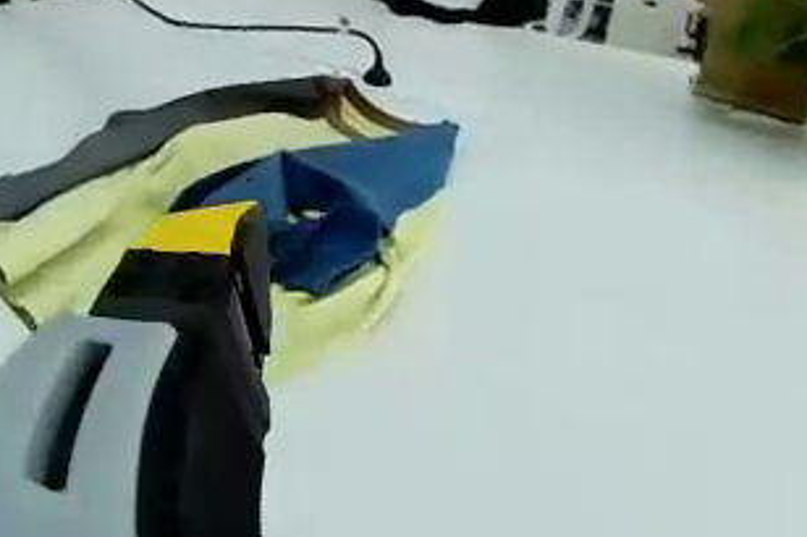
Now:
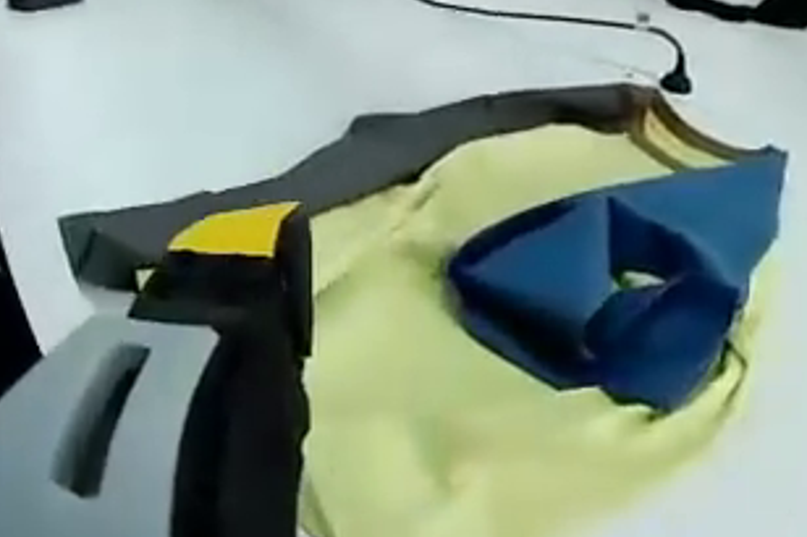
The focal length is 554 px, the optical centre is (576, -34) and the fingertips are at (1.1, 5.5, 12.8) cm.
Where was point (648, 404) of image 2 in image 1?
[307, 291]
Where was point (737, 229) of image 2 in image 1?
[400, 180]
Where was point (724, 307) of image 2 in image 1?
[370, 229]
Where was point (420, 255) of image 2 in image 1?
[153, 204]
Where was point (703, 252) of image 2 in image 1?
[356, 191]
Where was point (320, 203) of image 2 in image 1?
[87, 173]
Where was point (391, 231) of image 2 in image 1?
[136, 190]
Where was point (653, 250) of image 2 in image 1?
[317, 190]
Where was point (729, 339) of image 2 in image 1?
[377, 253]
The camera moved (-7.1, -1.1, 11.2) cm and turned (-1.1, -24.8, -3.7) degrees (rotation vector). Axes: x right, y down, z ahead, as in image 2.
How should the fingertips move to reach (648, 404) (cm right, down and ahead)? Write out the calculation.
In image 1: (307, 291)
Lens distortion: too large to triangulate
Estimated depth ≈ 17.1 cm
Right of the camera ≈ 2.9 cm
Down from the camera ≈ 17.8 cm
Offset = (right, down, depth) - fingertips = (2.9, 17.8, 17.1) - (1.1, 5.5, 12.8) = (1.8, 12.3, 4.3) cm
If I closed now, would that point be between the fingertips? no
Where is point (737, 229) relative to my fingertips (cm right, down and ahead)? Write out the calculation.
In image 1: (400, 180)
Lens distortion: too large to triangulate
Estimated depth ≈ 32.0 cm
Right of the camera ≈ 10.5 cm
Down from the camera ≈ 17.1 cm
Offset = (right, down, depth) - fingertips = (10.5, 17.1, 32.0) - (1.1, 5.5, 12.8) = (9.4, 11.6, 19.2) cm
If I closed now, would that point be between the fingertips? no
